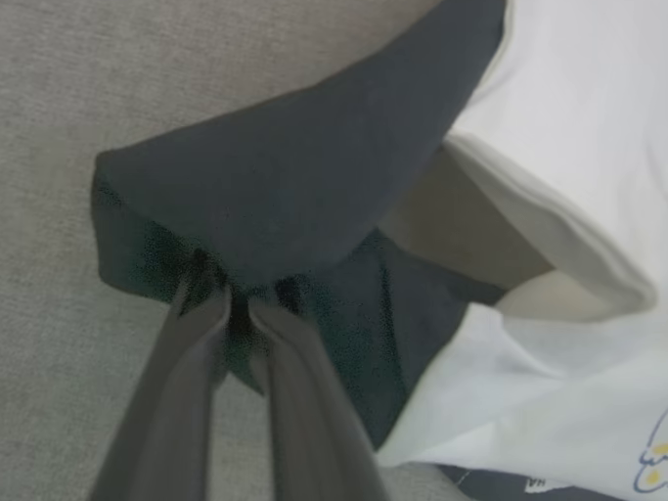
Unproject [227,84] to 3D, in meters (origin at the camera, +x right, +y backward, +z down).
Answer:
(-0.037, -0.164, -0.060)

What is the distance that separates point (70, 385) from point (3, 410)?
2.4 centimetres

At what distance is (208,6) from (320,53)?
45mm

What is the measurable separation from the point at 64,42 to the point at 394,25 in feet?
0.409

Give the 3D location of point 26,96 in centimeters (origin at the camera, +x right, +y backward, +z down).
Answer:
(-10.4, -14.2, -5.3)

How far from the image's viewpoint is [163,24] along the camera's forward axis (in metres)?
0.157

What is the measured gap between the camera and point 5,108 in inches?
5.48

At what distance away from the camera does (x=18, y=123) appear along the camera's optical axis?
0.141 m

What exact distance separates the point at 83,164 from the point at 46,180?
0.045ft

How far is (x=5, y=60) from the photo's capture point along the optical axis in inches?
5.48

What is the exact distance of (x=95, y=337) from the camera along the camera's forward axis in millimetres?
151

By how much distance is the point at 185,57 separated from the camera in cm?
15.9

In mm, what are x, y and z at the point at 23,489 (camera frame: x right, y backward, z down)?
(-103, -147, 82)

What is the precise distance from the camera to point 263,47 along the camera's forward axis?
169 mm

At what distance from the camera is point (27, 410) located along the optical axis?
5.70 inches

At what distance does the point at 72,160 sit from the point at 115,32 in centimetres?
4.9

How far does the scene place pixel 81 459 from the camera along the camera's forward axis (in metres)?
0.152

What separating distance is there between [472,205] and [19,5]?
181mm
